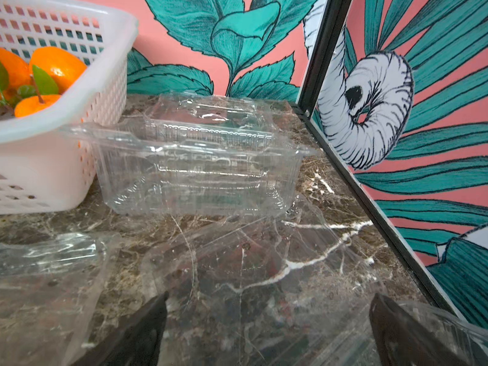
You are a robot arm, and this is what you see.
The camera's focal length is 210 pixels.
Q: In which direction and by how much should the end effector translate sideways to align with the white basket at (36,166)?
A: Left: 15.7 centimetres.
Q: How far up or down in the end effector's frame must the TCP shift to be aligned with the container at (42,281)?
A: Down: 3.9 centimetres.
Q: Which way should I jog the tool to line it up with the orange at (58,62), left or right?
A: Left.
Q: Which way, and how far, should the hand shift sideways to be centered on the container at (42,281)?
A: Left: 17.1 centimetres.
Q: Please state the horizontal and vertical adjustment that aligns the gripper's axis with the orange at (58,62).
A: Left: 24.8 centimetres; up: 10.3 centimetres.
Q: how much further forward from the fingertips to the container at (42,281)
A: About 4.5 centimetres.
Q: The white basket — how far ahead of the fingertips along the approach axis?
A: About 6.5 centimetres.
